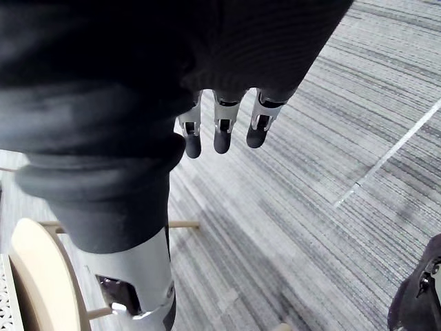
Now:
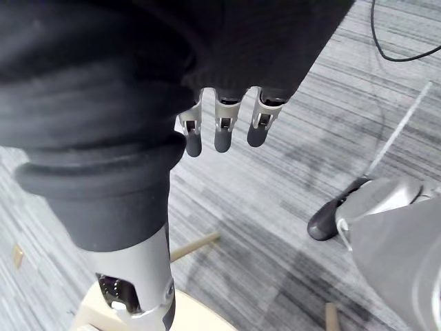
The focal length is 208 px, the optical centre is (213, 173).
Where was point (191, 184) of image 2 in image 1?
[187, 169]
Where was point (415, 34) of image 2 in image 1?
out of view
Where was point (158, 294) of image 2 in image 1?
on the gripper
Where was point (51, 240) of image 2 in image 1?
hidden
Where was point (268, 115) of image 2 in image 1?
on the gripper
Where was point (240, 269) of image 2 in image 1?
[209, 262]
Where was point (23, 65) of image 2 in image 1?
on the gripper
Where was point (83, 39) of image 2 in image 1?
on the gripper
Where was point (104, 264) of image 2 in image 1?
on the gripper
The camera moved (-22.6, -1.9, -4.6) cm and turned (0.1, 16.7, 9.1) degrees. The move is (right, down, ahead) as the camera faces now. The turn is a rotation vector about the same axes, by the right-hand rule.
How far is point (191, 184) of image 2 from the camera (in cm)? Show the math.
Match in image 1: (187, 169)
Lens distortion: small
With the camera's turn undone = (187, 169) rotated by (-0.1, -16.7, -9.1) degrees = (121, 179)
Disparity in x = 121 - 191 = -70 px
Pixels from centre = 121 - 213 = -92 px
Depth = (focal length * move right - pixels from centre * move ahead) / disparity = (208 * (-22.6) - (-92) * (-4.6)) / (-70) = (-4700.8 - 423.2) / (-70) = -5124 / (-70) = 73.2 cm
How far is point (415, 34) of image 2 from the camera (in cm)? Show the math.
Match in image 1: out of view, so can't triangulate
Depth ≈ 49.9 cm
